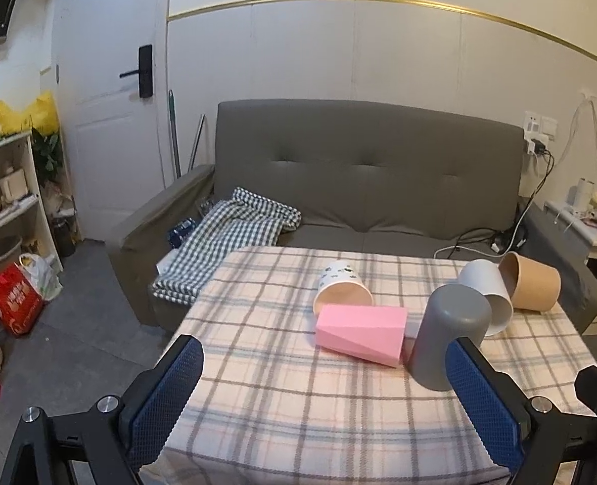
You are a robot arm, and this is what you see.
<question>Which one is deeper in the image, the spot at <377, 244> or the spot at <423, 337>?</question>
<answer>spot at <377, 244></answer>
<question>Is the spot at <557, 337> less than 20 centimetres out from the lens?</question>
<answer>No.</answer>
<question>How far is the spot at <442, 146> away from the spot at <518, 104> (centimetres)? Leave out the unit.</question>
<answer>40.6</answer>
